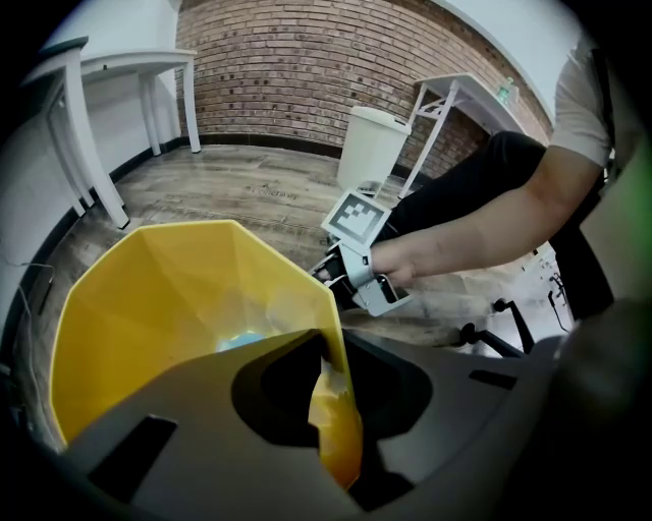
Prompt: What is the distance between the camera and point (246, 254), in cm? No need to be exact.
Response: roughly 13 centimetres

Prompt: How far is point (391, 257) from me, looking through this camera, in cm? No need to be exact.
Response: roughly 19 centimetres

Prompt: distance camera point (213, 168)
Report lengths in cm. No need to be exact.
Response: roughly 71 centimetres

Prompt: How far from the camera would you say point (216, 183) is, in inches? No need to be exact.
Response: roughly 24 inches

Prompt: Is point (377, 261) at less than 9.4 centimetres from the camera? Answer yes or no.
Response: no

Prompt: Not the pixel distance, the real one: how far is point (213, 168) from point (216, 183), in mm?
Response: roughly 225 millimetres

